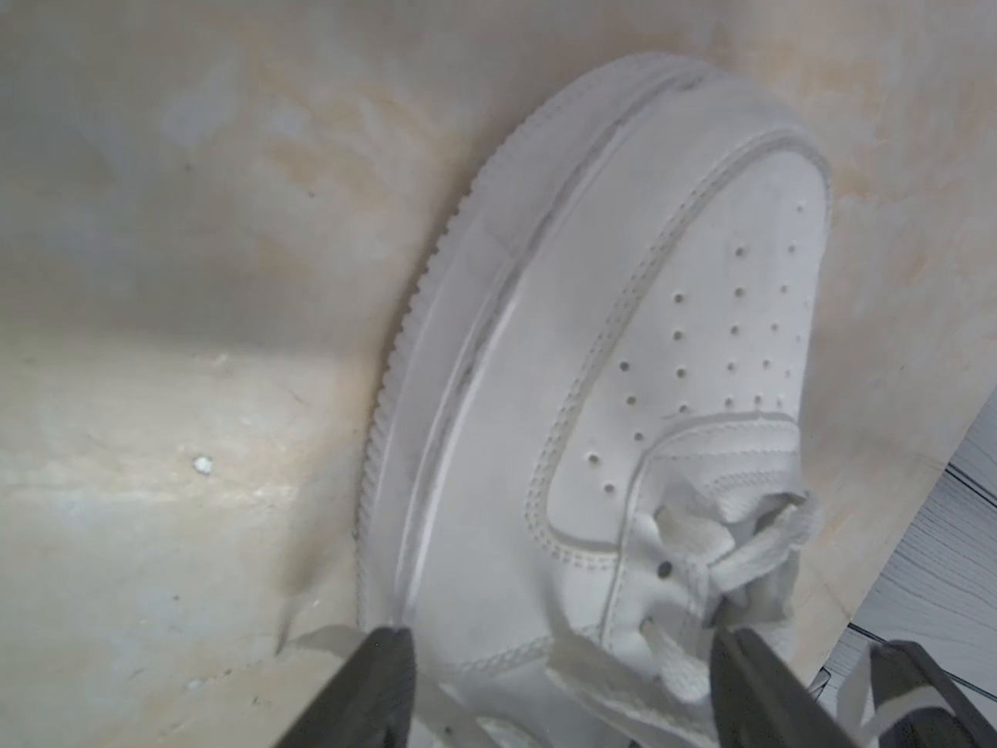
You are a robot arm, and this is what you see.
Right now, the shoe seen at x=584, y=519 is 2.2 centimetres from the gripper tips.
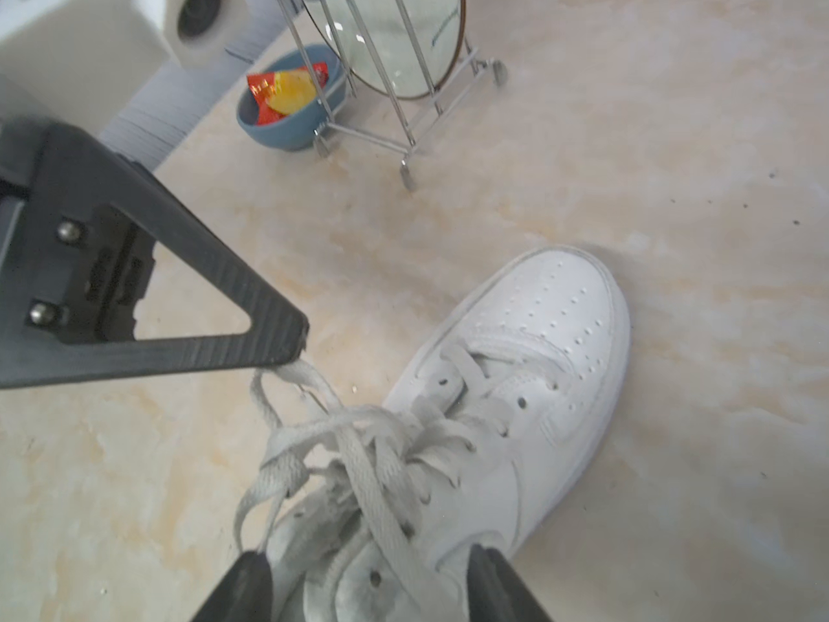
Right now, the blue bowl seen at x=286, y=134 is 37.5 centimetres from the gripper tips.
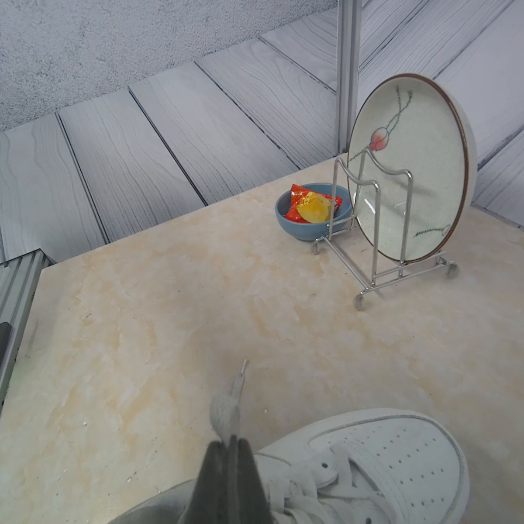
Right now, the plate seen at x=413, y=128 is 32.2 centimetres from the gripper tips.
